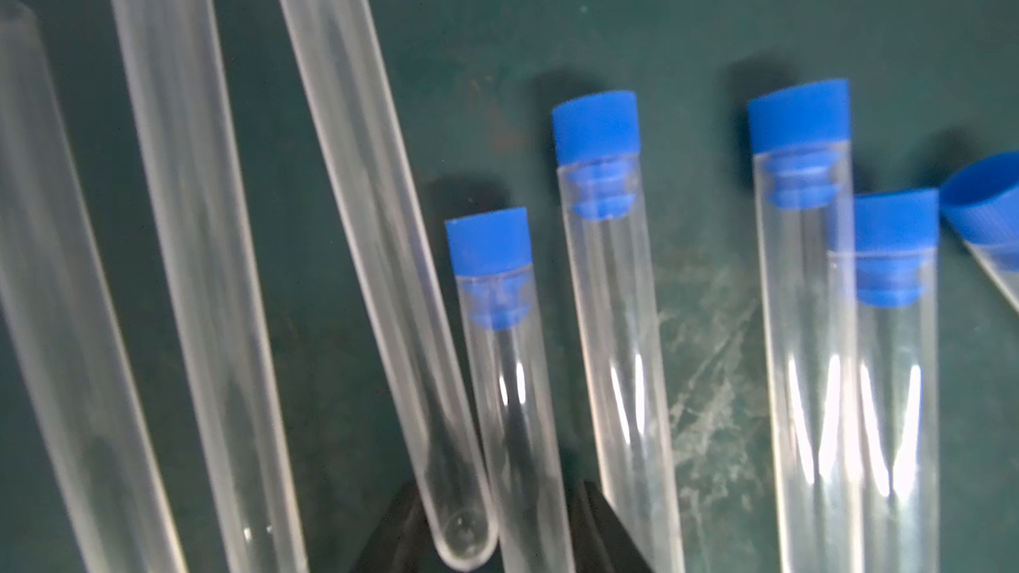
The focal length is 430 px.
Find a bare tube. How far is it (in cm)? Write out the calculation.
Pixel: (415, 364)
Endpoints: (346, 237), (421, 216)
Span in the image = √((421 − 346)² + (237 − 216)²) = 78 px
Physical span ≈ 1.5 cm
Depth = focal length × physical span ÷ span in the image = 430 × 1.5 ÷ 78 = 8.3 cm
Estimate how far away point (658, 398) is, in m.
0.090
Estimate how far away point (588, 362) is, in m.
0.088
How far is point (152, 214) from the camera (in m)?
0.084
